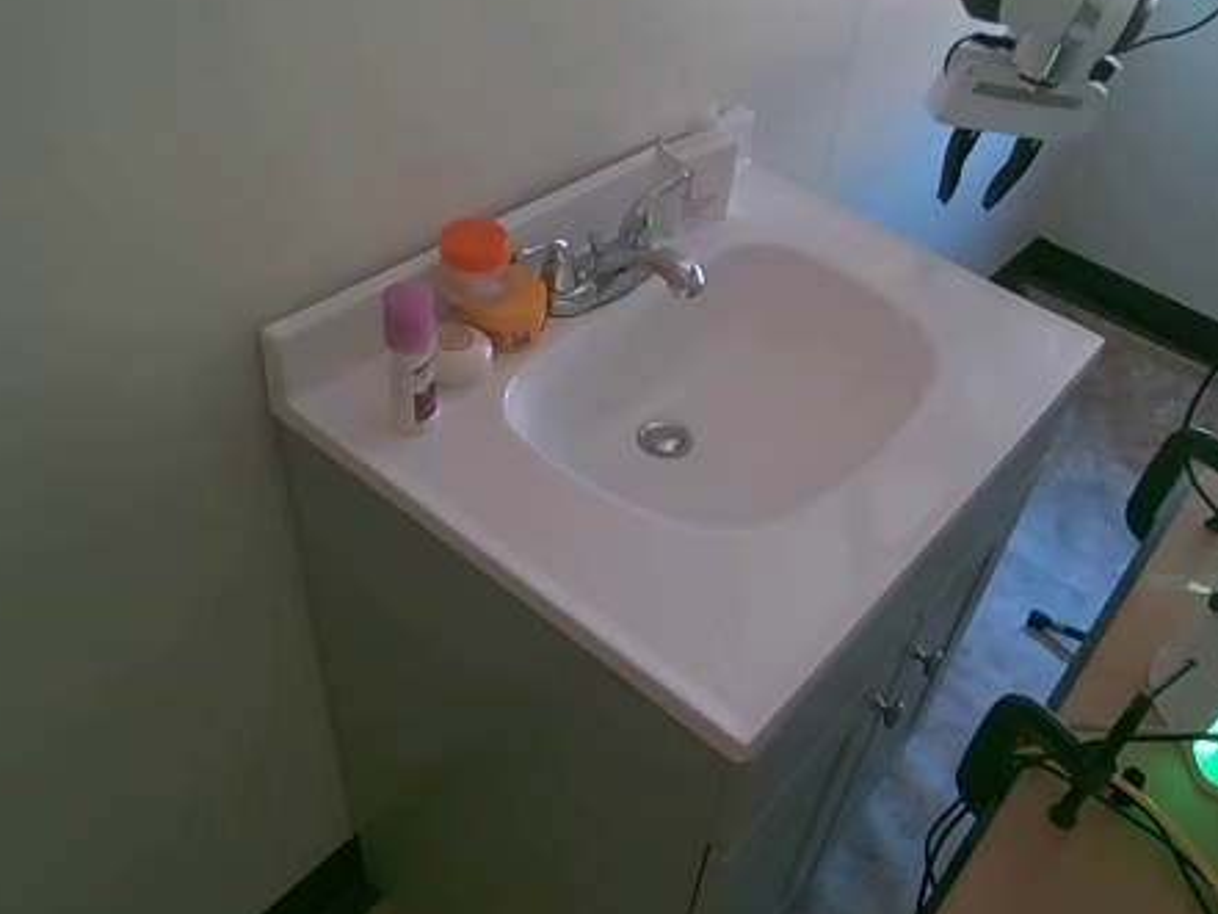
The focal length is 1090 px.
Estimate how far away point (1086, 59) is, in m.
1.105
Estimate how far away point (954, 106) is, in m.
1.128
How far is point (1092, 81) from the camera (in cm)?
114.1
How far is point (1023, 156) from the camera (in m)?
1.208
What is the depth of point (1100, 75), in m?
1.132
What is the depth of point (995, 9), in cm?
98.5
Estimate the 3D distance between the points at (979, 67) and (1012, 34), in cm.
4.7
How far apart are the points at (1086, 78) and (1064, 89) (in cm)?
2.5
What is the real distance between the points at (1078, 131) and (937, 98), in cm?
18.3
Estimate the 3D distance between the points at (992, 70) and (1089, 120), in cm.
15.0
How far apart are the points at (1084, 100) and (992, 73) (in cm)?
12.8
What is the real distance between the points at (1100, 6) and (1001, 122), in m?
0.202
